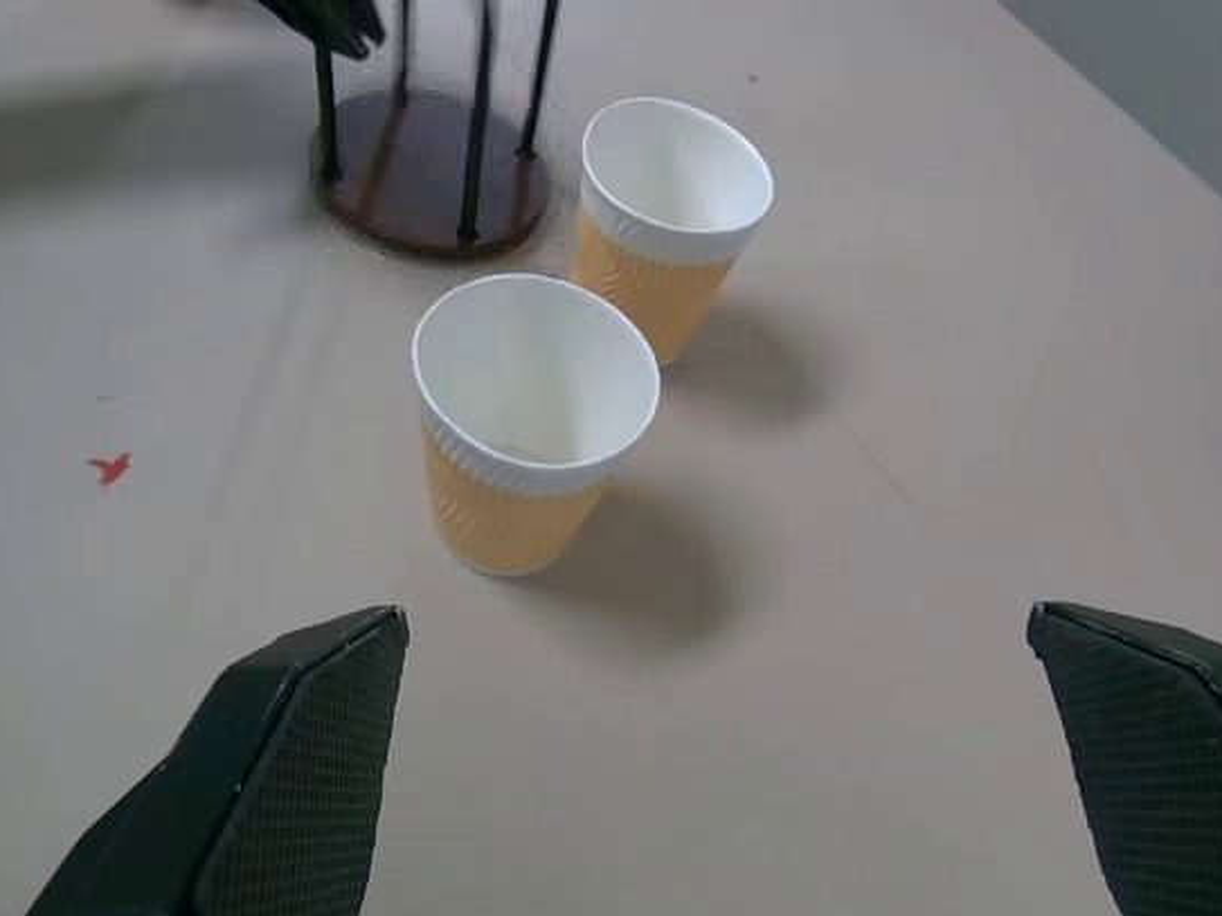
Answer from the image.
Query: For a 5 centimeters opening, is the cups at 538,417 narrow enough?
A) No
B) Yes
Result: A)
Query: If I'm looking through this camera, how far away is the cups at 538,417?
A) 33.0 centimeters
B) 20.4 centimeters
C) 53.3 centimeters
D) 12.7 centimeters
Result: A)
